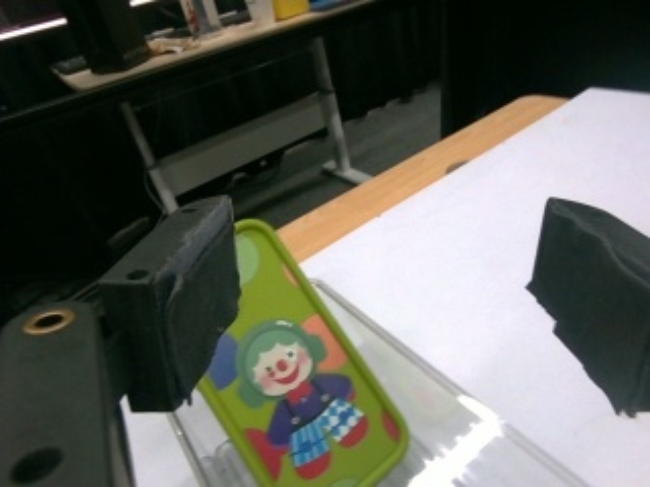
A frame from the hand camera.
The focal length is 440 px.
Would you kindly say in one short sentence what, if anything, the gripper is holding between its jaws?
The gripper's jaws are open and nothing is held between them.

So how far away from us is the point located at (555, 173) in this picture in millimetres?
429

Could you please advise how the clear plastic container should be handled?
Grip it gently by its edges so that the plastic doesn't crack or get scratched.

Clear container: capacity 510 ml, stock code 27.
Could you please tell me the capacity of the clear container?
510 ml

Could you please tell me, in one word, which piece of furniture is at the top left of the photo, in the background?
Table

